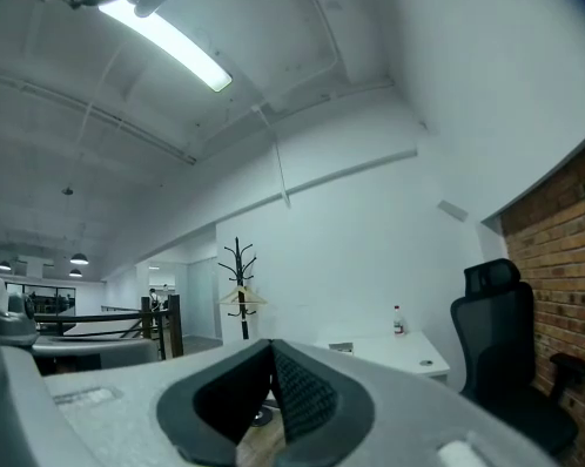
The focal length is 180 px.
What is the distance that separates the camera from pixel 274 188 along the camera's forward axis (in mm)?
1880

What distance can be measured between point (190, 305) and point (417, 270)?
5456 millimetres

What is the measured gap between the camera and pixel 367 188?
4.969 feet

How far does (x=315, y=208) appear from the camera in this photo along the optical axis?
1686 millimetres

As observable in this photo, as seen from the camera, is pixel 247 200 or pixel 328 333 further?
pixel 247 200

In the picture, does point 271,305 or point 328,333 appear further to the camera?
point 271,305

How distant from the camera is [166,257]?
14.550 feet

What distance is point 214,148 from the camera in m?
2.597

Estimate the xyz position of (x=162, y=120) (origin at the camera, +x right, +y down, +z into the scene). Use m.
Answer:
(-1.788, -1.677, 1.931)

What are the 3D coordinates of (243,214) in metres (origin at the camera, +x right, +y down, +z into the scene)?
(-0.580, -0.238, 2.071)

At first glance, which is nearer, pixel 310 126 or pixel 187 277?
pixel 310 126

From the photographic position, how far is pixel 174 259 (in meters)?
4.581

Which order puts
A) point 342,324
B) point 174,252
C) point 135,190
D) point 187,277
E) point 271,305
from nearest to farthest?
point 342,324 < point 271,305 < point 135,190 < point 174,252 < point 187,277

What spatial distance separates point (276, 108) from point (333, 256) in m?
1.911

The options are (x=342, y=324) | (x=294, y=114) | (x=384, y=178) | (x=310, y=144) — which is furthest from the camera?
(x=294, y=114)

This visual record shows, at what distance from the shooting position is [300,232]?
5.555ft

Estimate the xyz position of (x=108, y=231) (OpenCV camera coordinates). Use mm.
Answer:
(-5938, -194, 4040)

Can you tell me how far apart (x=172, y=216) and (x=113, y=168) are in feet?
5.673

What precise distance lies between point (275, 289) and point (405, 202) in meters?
1.389

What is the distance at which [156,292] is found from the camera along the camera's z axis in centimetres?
413.5

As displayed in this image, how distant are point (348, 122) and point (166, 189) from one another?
351.5 cm

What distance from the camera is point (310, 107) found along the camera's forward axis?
6.311 ft

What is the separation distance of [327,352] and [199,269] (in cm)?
538.4
